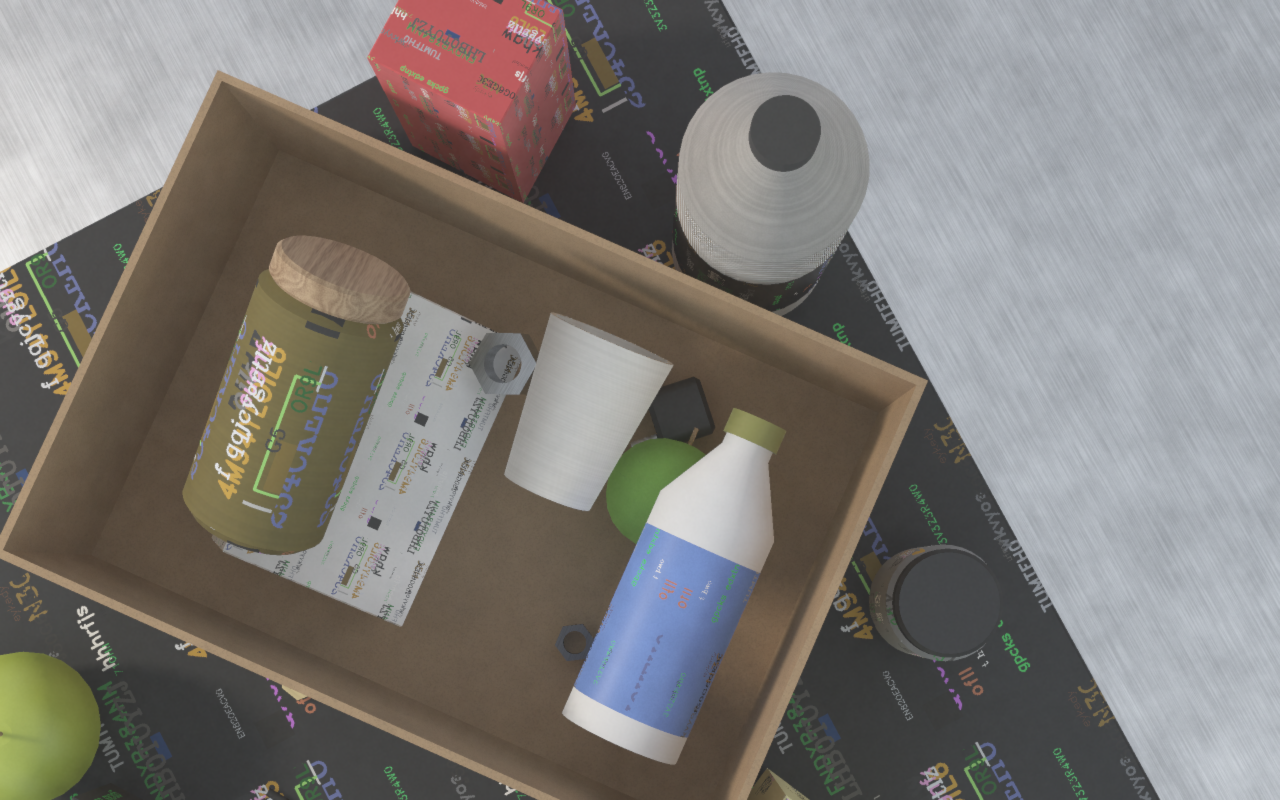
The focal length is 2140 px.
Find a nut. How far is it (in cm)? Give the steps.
Position in the image: (488, 355)
Edges: (470, 364), (535, 364)
Size in the image = 535 - 470 = 65 px
Real size ≈ 3.5 cm
Depth = focal length · real size / size in the image = 2140 · 3.5 / 65 = 115.2 cm
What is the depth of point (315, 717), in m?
1.193
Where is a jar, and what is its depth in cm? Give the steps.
Position in the image: (936, 602)
Edges: (936, 545), (936, 660)
Size in the image = 660 - 545 = 115 px
Real size ≈ 5.8 cm
Depth = focal length · real size / size in the image = 2140 · 5.8 / 115 = 107.9 cm
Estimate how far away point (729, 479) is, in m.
1.087
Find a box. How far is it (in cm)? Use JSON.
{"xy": [479, 84], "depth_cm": 101.5}
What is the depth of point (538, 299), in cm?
121.0
